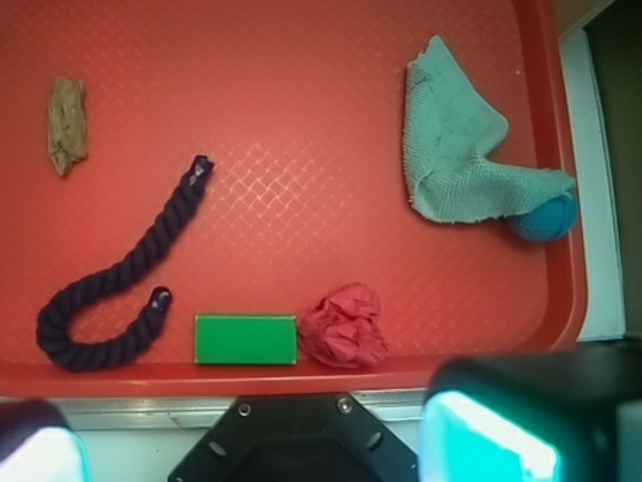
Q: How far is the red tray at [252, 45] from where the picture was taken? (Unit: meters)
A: From the viewpoint of this photo, the red tray at [252, 45] is 0.307 m away.
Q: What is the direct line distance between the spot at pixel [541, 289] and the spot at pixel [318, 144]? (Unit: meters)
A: Measured in 3D, the distance from the spot at pixel [541, 289] to the spot at pixel [318, 144] is 0.174 m.
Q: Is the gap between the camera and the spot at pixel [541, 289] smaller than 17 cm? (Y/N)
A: N.
